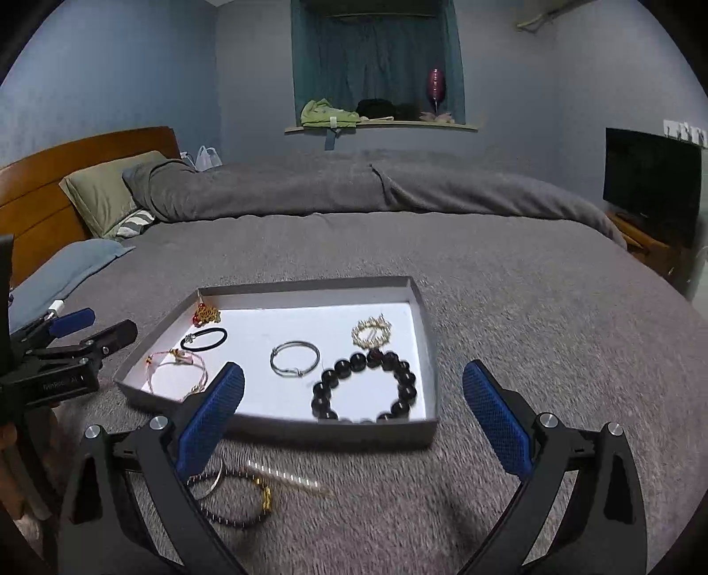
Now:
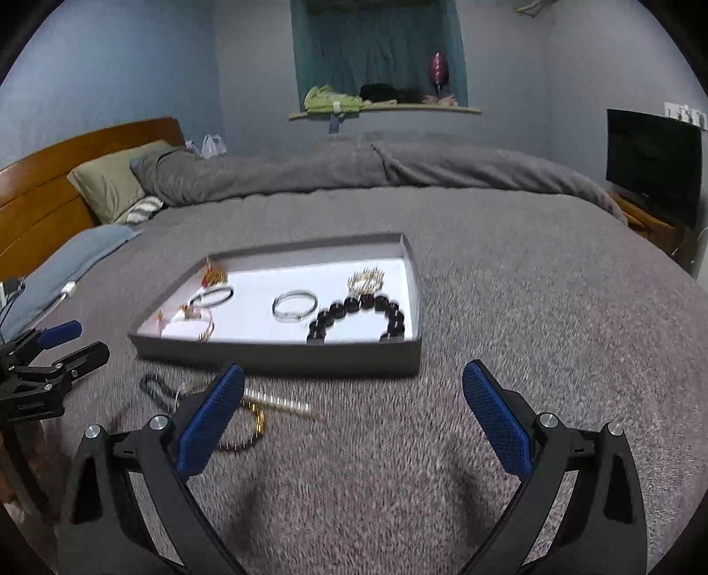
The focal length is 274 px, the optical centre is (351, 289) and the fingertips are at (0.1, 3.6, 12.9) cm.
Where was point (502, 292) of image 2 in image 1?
[514, 342]
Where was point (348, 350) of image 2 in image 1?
[359, 428]
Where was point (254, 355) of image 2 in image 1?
[255, 426]
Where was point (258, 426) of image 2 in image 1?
[265, 503]
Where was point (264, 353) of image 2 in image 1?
[267, 426]
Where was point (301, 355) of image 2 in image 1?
[307, 430]
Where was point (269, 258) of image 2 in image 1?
[266, 297]
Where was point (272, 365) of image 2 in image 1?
[275, 436]
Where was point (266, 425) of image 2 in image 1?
[273, 500]
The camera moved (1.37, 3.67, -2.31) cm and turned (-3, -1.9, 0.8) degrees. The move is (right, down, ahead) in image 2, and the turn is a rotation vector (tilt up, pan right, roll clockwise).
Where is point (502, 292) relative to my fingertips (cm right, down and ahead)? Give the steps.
Match in image 1: (514, 342)
Lens distortion: too large to triangulate
Depth ~ 25.4 cm
Right of the camera ~ 15.8 cm
Down from the camera ~ 0.2 cm
Offset = (right, down, depth) - fingertips = (15.8, 0.2, 25.4) - (0.1, 3.6, 12.9) = (15.7, -3.4, 12.5) cm
Between the fingers? no
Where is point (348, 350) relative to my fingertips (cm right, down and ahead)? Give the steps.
Match in image 1: (359, 428)
Lens distortion: too large to triangulate
Depth ~ 17.6 cm
Right of the camera = (x - centre x) * depth / focal length = (348 - 351) * 17.6 / 274 = -0.2 cm
Down from the camera = (y - centre y) * depth / focal length = (350 - 289) * 17.6 / 274 = 3.9 cm
Offset = (right, down, depth) - fingertips = (-0.2, 3.9, 17.6) - (0.1, 3.6, 12.9) = (-0.3, 0.3, 4.7) cm
Between the fingers? no
